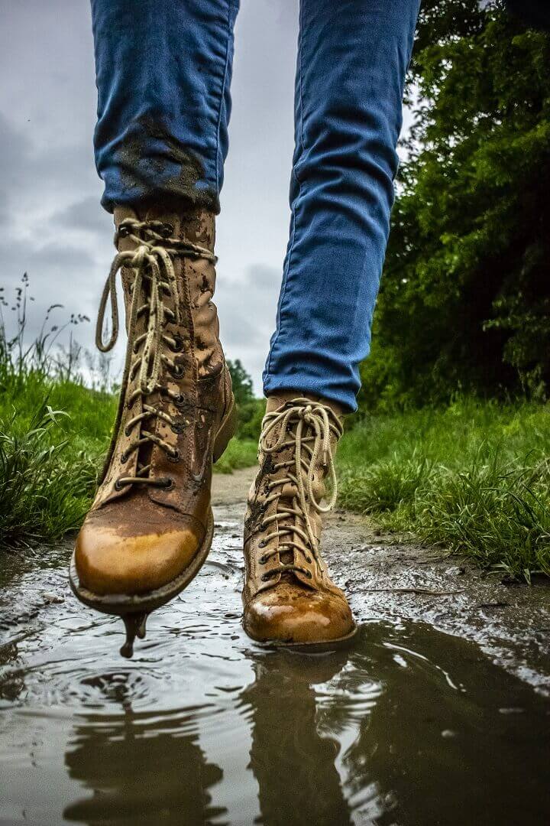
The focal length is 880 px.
Prompt: Where along the depth axis is the boot sole located at 174,584, counting from the camera in centimetres?
Response: around 65.0 cm

Prompt: How much distance separates the camera from the boot toe cap located at 131,558 in centimetres?
Response: around 63.6 cm

Prompt: Can you see whether the point at 111,170 or the point at 537,521 is farther from the camera?
Response: the point at 537,521

Prompt: How far does the camera sit from the muddy boot located at 159,420 in centimetres?
Response: around 71.5 cm

